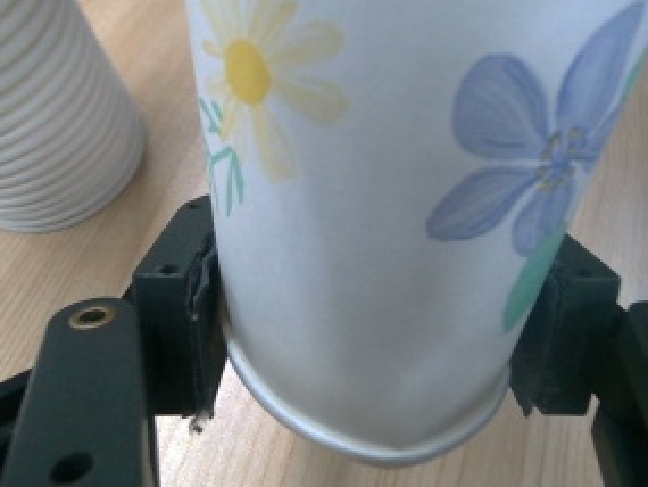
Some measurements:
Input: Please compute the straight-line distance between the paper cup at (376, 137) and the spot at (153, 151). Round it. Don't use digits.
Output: seventeen centimetres
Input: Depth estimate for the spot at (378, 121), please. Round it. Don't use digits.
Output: five centimetres
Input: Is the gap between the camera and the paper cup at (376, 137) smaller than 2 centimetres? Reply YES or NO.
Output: NO
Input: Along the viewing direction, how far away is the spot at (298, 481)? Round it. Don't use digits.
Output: fifteen centimetres
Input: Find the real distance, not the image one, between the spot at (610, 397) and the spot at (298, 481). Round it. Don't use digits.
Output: ten centimetres
